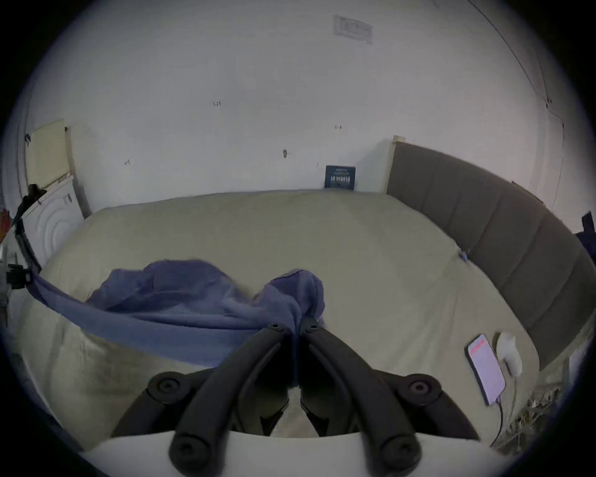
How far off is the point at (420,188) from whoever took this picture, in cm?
65.4 centimetres
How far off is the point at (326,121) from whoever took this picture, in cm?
74.5 centimetres
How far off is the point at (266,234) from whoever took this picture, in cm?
46.9 centimetres
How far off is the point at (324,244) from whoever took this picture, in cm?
42.6 centimetres
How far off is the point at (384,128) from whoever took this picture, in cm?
75.9 centimetres
